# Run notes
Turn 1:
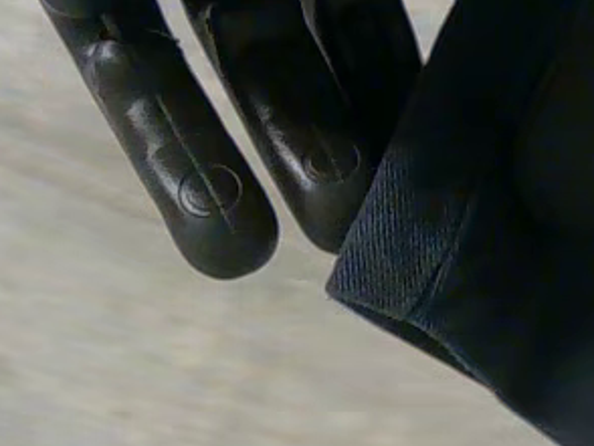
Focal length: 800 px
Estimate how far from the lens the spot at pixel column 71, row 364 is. 21.7 inches
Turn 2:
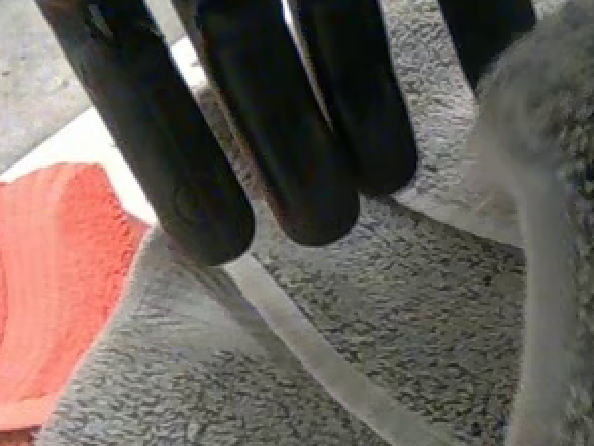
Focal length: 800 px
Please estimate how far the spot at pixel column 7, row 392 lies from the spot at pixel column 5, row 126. 14.8 inches
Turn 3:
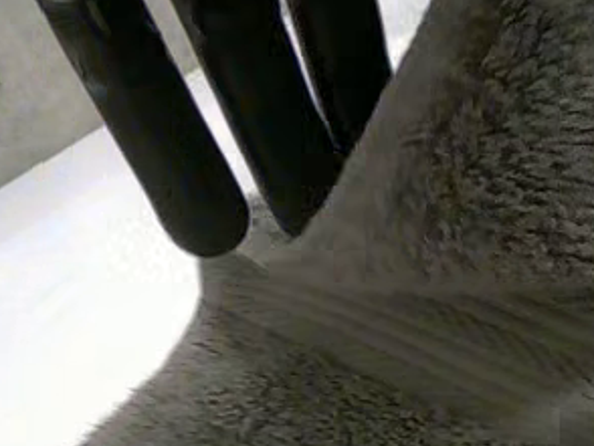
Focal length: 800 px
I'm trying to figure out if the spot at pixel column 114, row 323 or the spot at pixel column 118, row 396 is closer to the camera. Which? the spot at pixel column 118, row 396
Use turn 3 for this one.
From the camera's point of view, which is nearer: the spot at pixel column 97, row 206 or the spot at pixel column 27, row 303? the spot at pixel column 27, row 303
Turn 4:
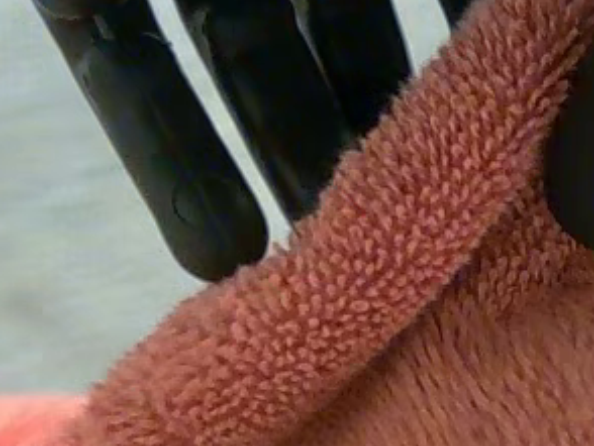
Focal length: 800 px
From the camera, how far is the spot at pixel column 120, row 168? 25.8 inches
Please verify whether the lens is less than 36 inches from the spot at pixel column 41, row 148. yep
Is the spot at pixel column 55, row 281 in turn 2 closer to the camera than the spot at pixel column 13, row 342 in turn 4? yep
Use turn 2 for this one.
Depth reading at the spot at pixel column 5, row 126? 23.1 inches
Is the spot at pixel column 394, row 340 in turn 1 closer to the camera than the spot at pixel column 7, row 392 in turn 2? nope
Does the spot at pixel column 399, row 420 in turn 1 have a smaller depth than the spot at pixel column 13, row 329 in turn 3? nope
